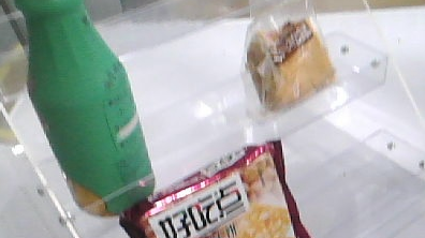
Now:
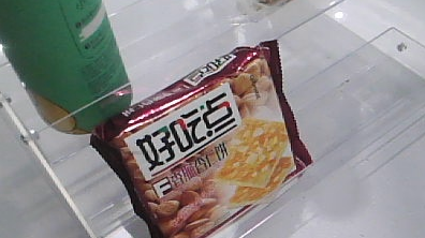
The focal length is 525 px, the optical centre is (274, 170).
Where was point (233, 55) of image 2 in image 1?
[243, 152]
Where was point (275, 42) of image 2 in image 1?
[279, 141]
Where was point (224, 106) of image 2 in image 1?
[235, 193]
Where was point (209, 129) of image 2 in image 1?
[221, 212]
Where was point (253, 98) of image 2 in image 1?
[260, 186]
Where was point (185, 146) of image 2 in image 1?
[199, 226]
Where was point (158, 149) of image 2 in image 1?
[176, 229]
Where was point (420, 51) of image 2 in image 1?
[407, 149]
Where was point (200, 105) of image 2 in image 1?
[214, 192]
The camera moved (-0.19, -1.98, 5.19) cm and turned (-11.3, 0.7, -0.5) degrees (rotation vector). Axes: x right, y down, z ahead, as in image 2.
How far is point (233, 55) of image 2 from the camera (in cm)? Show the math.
In image 1: (243, 152)
Lens distortion: small
With the camera's turn undone = (243, 152) rotated by (11.3, -0.7, 0.5) degrees = (236, 46)
Shift in y = 46 - 55 = -9 px, too small to triangulate
Depth by eye ≈ 36.9 cm
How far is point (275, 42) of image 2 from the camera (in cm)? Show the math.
In image 1: (279, 141)
Lens distortion: small
With the camera's turn undone = (279, 141) rotated by (11.3, -0.7, 0.5) degrees = (273, 35)
Shift in y = 35 - 42 = -7 px, too small to triangulate
Depth by eye ≈ 37.4 cm
